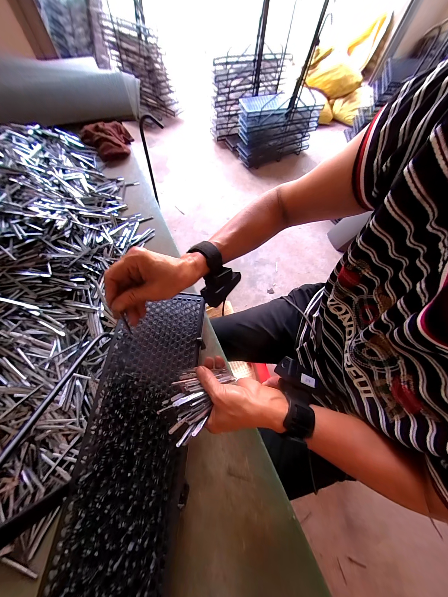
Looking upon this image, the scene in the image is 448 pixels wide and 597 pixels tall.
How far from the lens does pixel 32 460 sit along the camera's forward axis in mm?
325

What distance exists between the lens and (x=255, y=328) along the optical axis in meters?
0.492

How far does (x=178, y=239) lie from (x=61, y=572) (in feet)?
4.055

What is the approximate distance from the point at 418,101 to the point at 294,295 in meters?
0.390

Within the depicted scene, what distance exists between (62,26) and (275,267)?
2206 millimetres

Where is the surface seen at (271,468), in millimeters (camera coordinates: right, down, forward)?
(79, 283, 343)

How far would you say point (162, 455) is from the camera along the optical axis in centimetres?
27.9

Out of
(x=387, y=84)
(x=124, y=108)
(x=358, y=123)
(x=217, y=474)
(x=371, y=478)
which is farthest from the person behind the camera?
(x=358, y=123)

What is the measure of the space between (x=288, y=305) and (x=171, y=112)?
1.858 metres

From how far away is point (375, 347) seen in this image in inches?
9.60

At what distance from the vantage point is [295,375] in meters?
0.276

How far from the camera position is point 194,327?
0.367 m

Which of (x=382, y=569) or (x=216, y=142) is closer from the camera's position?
(x=382, y=569)

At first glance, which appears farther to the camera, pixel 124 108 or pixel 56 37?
pixel 56 37

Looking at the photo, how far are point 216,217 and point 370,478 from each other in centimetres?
133.5

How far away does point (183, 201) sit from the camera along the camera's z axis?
1364mm

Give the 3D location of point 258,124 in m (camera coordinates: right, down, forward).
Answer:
(0.220, -1.117, 1.325)

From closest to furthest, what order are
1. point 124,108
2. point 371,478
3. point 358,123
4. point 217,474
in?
point 371,478 → point 217,474 → point 124,108 → point 358,123

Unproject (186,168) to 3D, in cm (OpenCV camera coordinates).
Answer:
(-27.4, -95.2, 151.7)

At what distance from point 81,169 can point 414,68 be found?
7.303 feet

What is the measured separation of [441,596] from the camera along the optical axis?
0.675 metres

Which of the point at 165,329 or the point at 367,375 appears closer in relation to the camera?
the point at 367,375

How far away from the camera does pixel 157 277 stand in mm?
252
